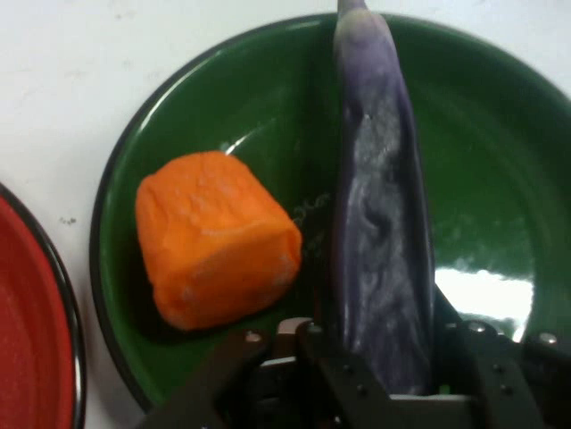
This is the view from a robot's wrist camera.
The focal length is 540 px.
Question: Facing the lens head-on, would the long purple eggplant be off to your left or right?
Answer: left

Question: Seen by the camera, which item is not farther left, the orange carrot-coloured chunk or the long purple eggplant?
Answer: the long purple eggplant

